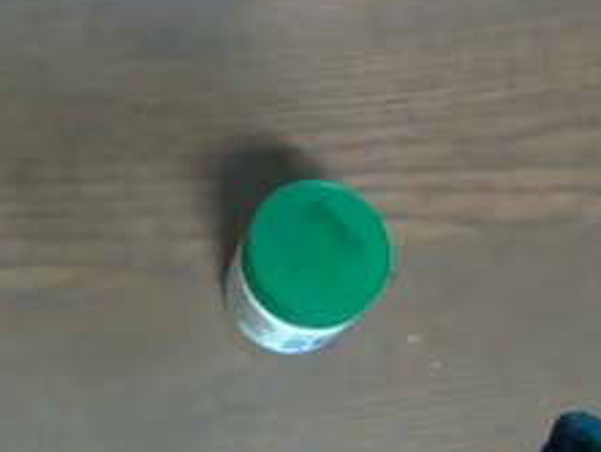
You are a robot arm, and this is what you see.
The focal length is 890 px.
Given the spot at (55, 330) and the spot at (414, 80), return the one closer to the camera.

the spot at (55, 330)

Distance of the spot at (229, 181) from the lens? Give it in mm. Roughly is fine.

513 mm

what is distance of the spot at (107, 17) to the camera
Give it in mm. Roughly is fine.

532 mm

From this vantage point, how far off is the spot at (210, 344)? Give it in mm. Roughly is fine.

480 mm

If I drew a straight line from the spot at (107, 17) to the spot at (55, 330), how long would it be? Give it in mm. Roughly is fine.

198 mm

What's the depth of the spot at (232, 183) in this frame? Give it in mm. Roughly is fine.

512 mm

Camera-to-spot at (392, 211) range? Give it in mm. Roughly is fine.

527 mm

